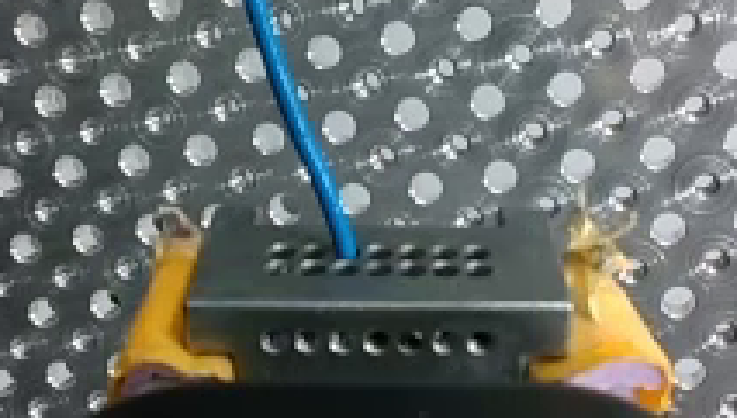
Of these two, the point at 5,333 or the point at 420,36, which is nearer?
the point at 420,36

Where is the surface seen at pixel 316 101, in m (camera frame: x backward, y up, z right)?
(-0.277, 0.029, -0.014)

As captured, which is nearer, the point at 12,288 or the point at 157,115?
the point at 157,115

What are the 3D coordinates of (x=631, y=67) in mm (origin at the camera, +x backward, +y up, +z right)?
(-259, 35, 66)

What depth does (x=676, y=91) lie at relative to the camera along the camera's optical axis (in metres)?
0.258

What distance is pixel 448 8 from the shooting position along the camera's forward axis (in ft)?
0.868

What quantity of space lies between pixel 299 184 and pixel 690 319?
11.0 cm

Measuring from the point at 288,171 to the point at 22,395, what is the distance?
0.373 feet

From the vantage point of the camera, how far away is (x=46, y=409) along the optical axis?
0.319 metres

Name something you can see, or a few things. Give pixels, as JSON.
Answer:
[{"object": "connector", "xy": [368, 285]}]

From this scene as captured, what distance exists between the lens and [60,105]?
0.292m

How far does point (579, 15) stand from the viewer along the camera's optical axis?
259 mm

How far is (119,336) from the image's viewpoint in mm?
307

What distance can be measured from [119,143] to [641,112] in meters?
0.142

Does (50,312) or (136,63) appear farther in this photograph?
(50,312)

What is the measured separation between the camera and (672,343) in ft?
0.900

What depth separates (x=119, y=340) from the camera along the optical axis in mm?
307
